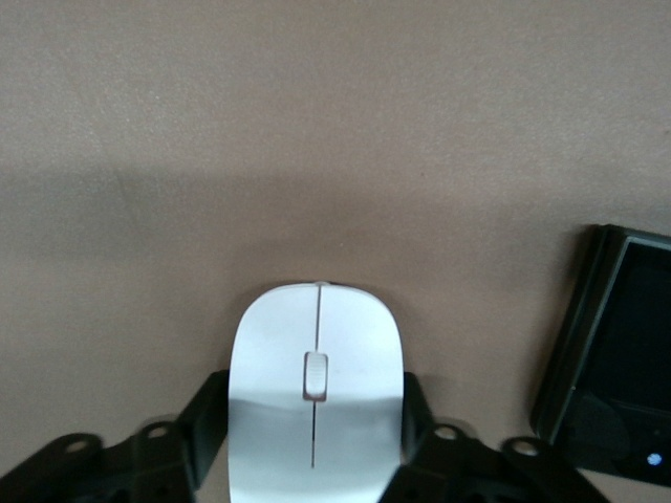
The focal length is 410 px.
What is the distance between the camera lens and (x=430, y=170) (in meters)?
0.131

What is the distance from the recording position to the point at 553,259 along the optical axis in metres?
0.135

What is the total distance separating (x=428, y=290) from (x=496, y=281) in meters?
0.023

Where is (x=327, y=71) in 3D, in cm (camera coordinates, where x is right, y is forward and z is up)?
(-0.3, 12.6, 5.7)

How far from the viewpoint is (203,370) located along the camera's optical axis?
14.7cm

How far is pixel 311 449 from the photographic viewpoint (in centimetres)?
12.9

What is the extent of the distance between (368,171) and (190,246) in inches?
2.57

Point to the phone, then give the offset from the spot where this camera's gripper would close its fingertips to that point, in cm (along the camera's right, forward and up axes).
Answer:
(617, 377), offset (10.1, -3.4, 2.3)

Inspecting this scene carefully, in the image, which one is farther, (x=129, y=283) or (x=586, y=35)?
(x=129, y=283)

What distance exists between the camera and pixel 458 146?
0.423ft

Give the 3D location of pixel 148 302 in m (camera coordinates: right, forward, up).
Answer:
(-0.067, 0.143, -0.016)

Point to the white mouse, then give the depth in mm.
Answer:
[316, 356], 129 mm

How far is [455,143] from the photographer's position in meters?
0.129

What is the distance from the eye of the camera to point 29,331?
14.7 cm

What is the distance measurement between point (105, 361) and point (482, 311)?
137mm

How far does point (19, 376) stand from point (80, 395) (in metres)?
0.023

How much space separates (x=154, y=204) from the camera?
0.447 ft
